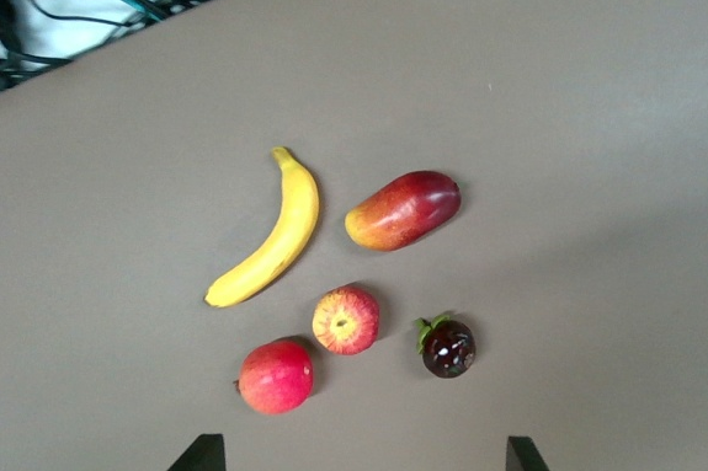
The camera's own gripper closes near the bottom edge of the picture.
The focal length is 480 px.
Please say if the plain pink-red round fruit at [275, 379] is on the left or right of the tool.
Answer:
Left.
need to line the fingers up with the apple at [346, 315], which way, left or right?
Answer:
Left.
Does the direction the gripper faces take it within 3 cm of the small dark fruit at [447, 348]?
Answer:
Nope.
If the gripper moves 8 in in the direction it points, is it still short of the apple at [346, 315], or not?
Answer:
Yep.
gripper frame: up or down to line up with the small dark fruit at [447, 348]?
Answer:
Down.
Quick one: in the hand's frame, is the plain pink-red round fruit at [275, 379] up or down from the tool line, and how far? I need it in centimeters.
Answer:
6.7 cm down.
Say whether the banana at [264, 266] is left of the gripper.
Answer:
Yep.
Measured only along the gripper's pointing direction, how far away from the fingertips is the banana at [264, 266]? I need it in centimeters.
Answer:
Approx. 34.7 cm.
